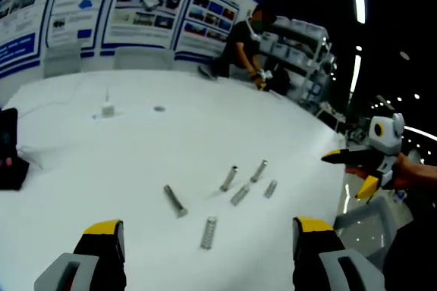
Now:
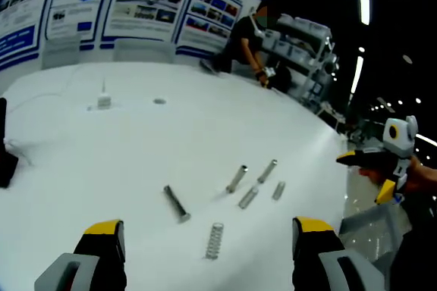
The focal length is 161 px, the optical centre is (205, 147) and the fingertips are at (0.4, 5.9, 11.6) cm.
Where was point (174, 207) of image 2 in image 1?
[173, 204]
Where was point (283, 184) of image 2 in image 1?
[275, 183]
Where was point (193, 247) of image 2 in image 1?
[189, 240]
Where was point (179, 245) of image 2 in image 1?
[177, 237]
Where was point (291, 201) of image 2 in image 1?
[284, 200]
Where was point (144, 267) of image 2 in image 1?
[144, 264]
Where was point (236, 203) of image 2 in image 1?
[228, 200]
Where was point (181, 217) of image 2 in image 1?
[179, 212]
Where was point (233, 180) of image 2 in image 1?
[226, 180]
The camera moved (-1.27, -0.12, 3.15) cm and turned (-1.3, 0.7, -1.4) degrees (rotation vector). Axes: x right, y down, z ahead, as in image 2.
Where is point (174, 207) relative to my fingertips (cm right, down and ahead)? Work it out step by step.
Match in image 1: (173, 204)
Lens distortion: small
Corrected for the turn = (173, 204) rotated by (1.3, -0.7, 1.4) degrees = (170, 199)
Parallax in y = 199 − 207 = -8 px, too small to triangulate
Depth ≈ 21.8 cm
Right of the camera ≈ -4.4 cm
Down from the camera ≈ 8.7 cm
From the fingertips = (right, down, depth) − fingertips = (-4.4, 8.7, 21.8) − (0.4, 5.9, 11.6) = (-4.8, 2.8, 10.2) cm
Would closing now pinch that exact spot? no
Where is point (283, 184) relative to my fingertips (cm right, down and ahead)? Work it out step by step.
Match in image 1: (275, 183)
Lens distortion: too large to triangulate
Depth ≈ 31.3 cm
Right of the camera ≈ 16.7 cm
Down from the camera ≈ 8.1 cm
From the fingertips = (right, down, depth) − fingertips = (16.7, 8.1, 31.3) − (0.4, 5.9, 11.6) = (16.3, 2.2, 19.7) cm
Would closing now pinch that exact spot? no
